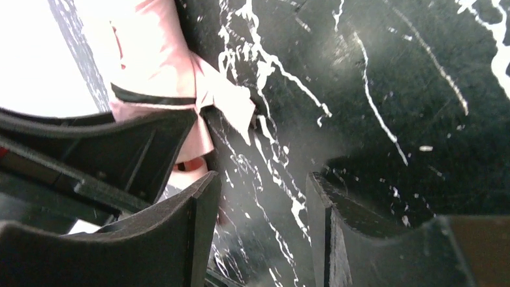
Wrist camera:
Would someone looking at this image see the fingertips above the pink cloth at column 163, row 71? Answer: No
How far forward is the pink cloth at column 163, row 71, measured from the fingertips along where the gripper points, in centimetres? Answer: Around 7cm
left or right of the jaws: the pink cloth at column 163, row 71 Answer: Left
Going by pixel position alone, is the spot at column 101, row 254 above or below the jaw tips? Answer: Below
